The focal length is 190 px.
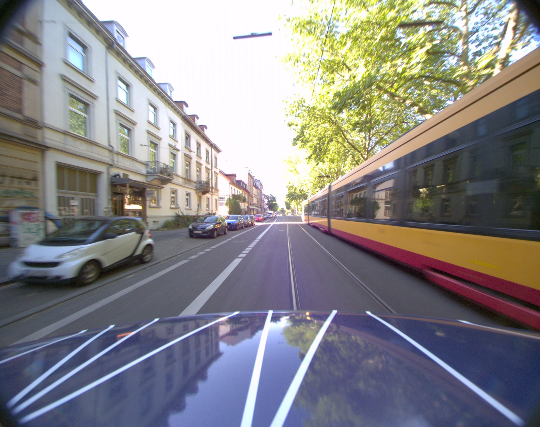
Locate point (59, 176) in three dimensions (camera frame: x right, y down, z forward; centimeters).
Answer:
(-1032, -190, 924)

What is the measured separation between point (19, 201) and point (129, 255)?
21.3 ft

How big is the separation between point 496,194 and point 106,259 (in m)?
9.91

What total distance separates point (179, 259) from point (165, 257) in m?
0.59

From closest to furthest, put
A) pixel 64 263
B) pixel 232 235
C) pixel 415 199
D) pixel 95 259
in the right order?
pixel 64 263, pixel 95 259, pixel 415 199, pixel 232 235

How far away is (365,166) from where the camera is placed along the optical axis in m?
6.31

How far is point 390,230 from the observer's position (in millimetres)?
4740

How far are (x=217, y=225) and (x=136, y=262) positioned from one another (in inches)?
276

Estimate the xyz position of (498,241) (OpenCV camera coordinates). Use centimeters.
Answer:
(274, 31, 228)

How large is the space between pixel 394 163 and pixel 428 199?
5.13 ft

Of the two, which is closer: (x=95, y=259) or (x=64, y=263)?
(x=64, y=263)

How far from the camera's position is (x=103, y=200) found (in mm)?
11238

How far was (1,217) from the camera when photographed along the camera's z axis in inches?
279

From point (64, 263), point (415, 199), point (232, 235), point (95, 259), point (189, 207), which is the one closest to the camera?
point (64, 263)

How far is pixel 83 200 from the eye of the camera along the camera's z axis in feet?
33.9

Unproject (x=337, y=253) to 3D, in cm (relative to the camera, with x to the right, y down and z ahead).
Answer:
(276, 155, 786)

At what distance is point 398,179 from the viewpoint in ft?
14.4

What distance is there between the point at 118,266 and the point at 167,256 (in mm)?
2538

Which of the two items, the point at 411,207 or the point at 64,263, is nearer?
the point at 64,263

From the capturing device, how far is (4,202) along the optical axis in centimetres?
717

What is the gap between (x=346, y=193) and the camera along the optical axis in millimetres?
8193

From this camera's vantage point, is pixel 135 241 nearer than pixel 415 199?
No

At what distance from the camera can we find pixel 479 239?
251cm
